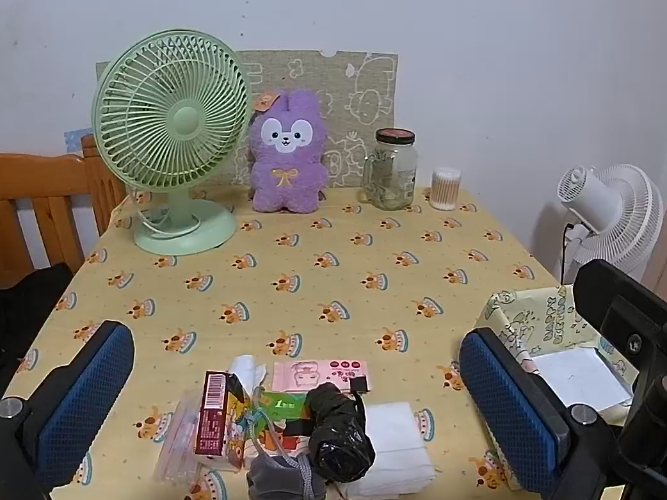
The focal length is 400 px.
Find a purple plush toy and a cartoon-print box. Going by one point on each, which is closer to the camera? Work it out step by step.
Purple plush toy: pixel (285, 136), depth ≈ 67.7 cm
Cartoon-print box: pixel (534, 323), depth ≈ 32.2 cm
Compare the depths: 32.2 < 67.7
Answer: cartoon-print box
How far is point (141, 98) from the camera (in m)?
0.429
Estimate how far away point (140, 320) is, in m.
0.431
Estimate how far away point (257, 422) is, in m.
0.285
